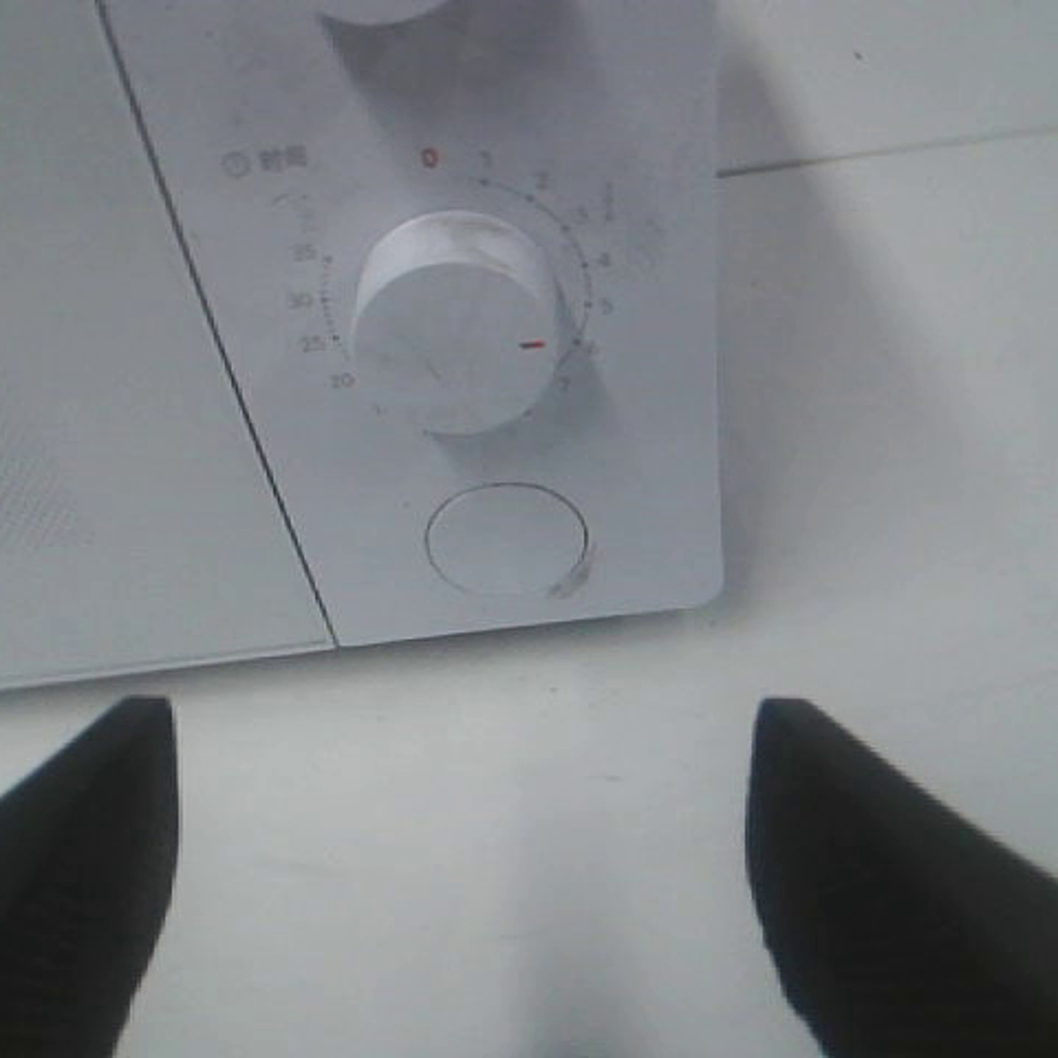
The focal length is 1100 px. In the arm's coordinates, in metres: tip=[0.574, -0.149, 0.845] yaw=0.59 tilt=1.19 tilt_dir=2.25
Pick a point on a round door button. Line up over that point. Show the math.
Round door button: pixel (510, 543)
Spot straight below the gripper: below the image
Gap right in the image ≈ -0.002 m
Gap up in the image ≈ 0.099 m
Image right, in the arm's axes = (cos(yaw), sin(yaw)) = (cos(0.59), sin(0.59)) = (0.831, 0.556)
Image up, in the arm's axes = (-sin(yaw), cos(yaw)) = (-0.556, 0.831)
Move = gap right * image right + gap up * image up = -0.002 * (0.831, 0.556) + 0.099 * (-0.556, 0.831) = (-0.057, 0.081) m
Goal = tip + move = (0.574, -0.149) + (-0.057, 0.081) = (0.517, -0.068) m
Distance to move = sqrt((-0.057)^2 + 0.081^2) = 0.099 m
Lined up already (within 0.02 m)? 0.099 >= 0.02, so no
